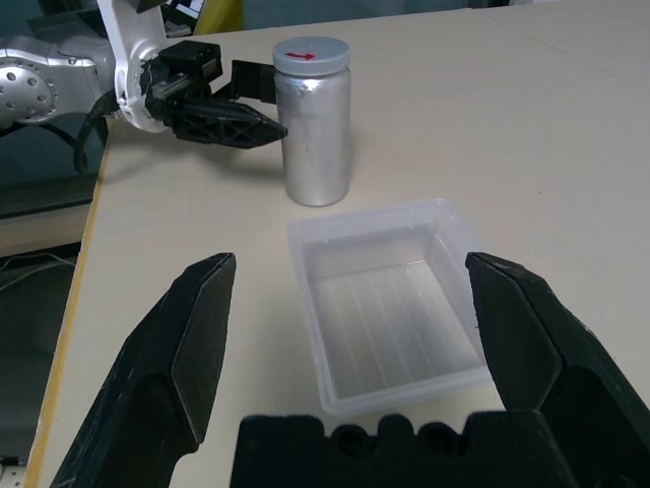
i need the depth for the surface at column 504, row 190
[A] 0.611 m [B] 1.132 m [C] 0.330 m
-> [C] 0.330 m
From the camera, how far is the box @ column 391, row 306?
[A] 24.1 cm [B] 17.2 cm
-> [A] 24.1 cm
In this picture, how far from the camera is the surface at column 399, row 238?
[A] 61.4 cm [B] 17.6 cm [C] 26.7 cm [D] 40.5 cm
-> [C] 26.7 cm
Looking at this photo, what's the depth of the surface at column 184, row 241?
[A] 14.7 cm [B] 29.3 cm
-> [B] 29.3 cm
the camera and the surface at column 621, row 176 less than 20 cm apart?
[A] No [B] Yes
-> [A] No
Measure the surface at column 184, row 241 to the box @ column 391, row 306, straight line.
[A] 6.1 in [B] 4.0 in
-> [A] 6.1 in
